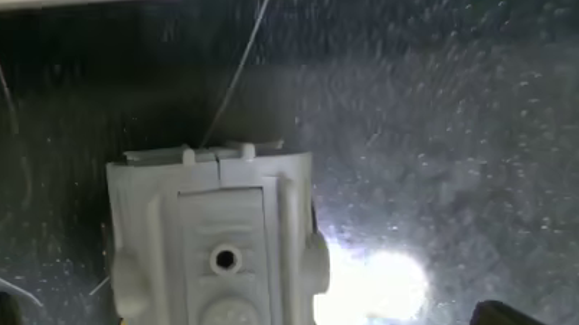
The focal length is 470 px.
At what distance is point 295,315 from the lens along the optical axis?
0.10 metres

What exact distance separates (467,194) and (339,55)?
71mm

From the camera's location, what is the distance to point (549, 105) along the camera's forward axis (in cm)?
19.1

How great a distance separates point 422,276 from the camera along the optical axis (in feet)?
0.60

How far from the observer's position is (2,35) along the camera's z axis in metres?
0.14

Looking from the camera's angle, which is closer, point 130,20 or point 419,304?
point 130,20

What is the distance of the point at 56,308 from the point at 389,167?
0.13 m

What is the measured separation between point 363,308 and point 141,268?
103 mm

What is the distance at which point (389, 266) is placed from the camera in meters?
0.18

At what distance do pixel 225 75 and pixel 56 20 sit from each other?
0.06 meters

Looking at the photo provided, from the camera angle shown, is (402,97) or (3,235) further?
(402,97)

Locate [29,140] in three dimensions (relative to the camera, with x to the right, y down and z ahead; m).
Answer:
(-0.085, -0.008, 0.142)

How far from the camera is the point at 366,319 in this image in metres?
0.18

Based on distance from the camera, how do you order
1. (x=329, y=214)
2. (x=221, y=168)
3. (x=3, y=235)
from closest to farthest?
(x=221, y=168) → (x=3, y=235) → (x=329, y=214)

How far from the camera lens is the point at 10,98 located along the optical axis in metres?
0.14

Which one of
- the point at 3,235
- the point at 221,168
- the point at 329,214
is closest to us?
the point at 221,168

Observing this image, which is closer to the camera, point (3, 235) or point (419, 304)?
point (3, 235)

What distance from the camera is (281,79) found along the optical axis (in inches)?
6.45

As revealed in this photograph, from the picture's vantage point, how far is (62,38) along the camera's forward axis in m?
0.14

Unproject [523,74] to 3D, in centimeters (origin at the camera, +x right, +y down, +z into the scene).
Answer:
(8.4, -3.2, 18.8)

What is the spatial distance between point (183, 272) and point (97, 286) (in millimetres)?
72

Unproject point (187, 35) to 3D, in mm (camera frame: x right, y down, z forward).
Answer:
(-34, -42, 154)

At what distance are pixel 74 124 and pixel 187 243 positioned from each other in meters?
0.07
